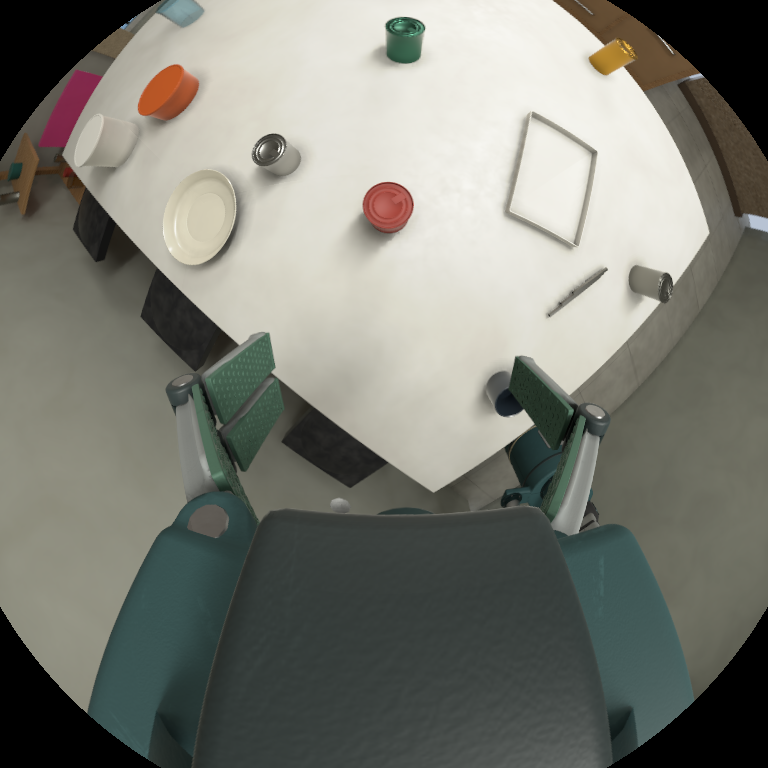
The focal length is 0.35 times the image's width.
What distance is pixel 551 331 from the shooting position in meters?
0.638

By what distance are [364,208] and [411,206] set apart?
8.4 centimetres

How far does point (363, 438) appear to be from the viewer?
32.54 inches

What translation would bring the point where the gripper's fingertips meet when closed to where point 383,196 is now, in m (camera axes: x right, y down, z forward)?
(-0.008, -0.327, 0.222)

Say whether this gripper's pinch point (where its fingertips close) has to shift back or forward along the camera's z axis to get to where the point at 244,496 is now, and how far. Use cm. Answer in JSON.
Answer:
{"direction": "back", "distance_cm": 8.0}

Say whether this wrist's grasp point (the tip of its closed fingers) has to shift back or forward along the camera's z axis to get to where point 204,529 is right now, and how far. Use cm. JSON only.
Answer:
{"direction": "back", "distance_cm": 13.5}

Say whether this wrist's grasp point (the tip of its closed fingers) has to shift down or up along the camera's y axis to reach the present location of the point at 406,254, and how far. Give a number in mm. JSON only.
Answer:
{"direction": "up", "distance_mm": 292}

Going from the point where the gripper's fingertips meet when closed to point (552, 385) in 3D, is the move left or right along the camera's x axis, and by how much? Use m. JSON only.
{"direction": "right", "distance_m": 0.086}

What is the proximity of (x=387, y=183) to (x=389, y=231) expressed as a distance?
0.392ft

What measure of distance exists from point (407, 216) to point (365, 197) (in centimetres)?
8.4

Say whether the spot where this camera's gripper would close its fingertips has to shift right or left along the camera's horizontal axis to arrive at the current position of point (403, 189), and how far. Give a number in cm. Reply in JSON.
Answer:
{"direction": "right", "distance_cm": 2.8}

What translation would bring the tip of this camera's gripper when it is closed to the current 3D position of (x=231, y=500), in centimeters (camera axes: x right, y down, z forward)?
(-4.1, 3.4, -12.7)

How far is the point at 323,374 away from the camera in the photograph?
72.4cm

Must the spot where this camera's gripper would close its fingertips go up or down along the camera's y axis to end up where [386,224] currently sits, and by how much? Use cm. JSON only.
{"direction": "up", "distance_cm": 27.9}

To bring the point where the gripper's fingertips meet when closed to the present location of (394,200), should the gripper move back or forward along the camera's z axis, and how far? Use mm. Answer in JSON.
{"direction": "forward", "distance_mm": 223}

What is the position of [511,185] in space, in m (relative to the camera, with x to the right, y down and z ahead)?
(0.304, -0.474, 0.464)

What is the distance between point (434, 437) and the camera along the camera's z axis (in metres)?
0.818

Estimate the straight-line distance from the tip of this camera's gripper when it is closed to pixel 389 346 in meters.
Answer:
0.512

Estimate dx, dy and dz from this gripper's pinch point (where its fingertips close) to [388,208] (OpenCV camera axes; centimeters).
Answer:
(0.1, -30.6, 23.3)

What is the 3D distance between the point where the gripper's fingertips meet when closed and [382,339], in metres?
0.507
